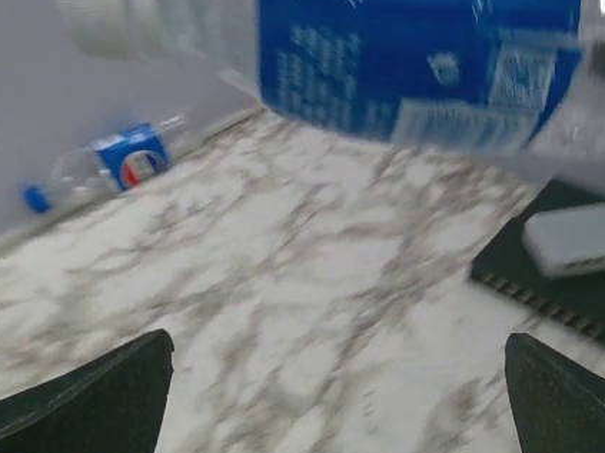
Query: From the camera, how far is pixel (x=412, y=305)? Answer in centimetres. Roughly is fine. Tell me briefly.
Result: Close to 55 cm.
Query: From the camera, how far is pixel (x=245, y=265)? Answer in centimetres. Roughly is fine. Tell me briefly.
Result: Close to 61 cm.
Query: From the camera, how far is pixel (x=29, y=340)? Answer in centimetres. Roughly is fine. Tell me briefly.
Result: Close to 55 cm.
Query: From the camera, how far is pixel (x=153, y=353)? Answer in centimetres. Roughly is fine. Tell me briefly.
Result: Close to 14 cm.
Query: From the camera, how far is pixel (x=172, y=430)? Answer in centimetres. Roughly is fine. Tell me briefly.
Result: Close to 46 cm.
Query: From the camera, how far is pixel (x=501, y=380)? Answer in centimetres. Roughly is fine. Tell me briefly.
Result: Close to 47 cm.
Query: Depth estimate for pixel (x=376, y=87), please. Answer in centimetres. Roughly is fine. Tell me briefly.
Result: 13 cm from the camera.
